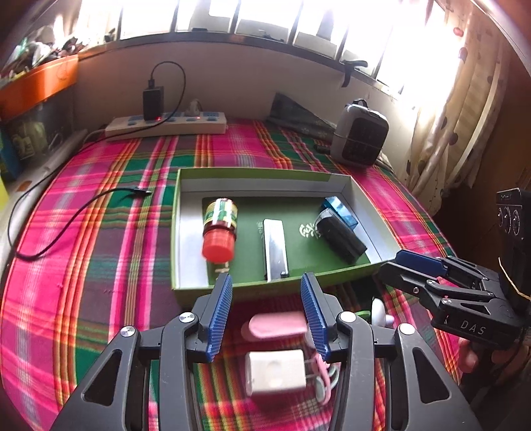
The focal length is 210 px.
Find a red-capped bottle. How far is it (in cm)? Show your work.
Position in the image: (220, 231)
Edges: (202, 233), (236, 235)
Size in pixels = √((236 − 202)² + (235 − 233)²) = 34 px
Real size ≈ 2.9 cm
Distance = focal length × real size ÷ size in pixels = 210 × 2.9 ÷ 34 = 17.9 cm
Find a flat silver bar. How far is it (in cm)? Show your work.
Position in the image: (275, 250)
Edges: (264, 250), (285, 248)
Size in pixels = √((285 − 264)² + (250 − 248)²) = 21 px
Real size ≈ 2.1 cm
Distance = focal length × real size ÷ size in pixels = 210 × 2.1 ÷ 21 = 21.0 cm
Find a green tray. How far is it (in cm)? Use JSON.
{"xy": [186, 231], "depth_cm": 19.7}
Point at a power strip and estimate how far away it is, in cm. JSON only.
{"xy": [166, 124], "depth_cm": 32.2}
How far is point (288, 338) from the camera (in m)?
0.149
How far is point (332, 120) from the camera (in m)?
0.503
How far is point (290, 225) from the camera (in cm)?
23.4
